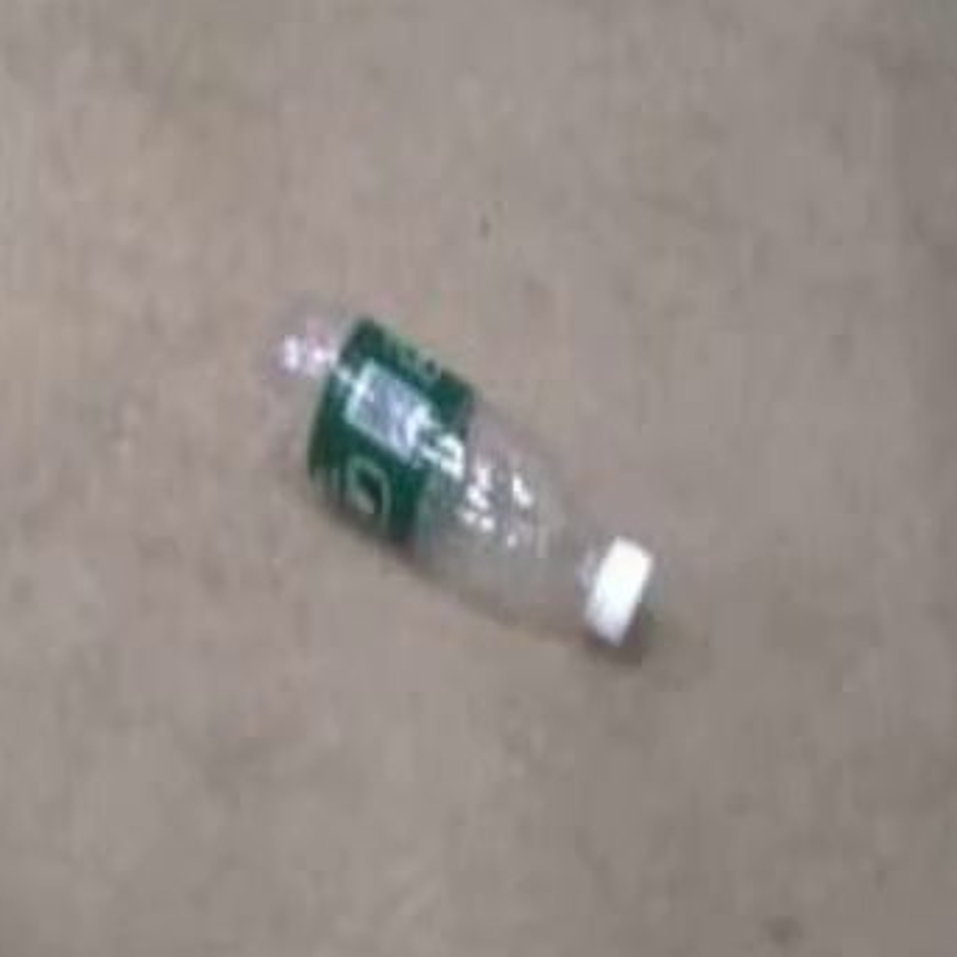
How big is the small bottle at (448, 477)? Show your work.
Actual size ≈ 21.1 cm
Endpoints: (274, 358), (638, 607)
Size in the image = √((638 − 274)² + (607 − 358)²) = 441 px
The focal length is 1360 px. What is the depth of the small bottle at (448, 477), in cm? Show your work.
Depth = focal length × actual size / size in the image = 1360 × 21.1 / 441 = 65.1 cm
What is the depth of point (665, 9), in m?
0.96
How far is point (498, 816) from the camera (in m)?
0.56
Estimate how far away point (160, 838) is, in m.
0.54
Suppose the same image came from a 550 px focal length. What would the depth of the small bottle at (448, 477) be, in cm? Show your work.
Depth = focal length × actual size / size in the image = 550 × 21.1 / 441 = 26.3 cm
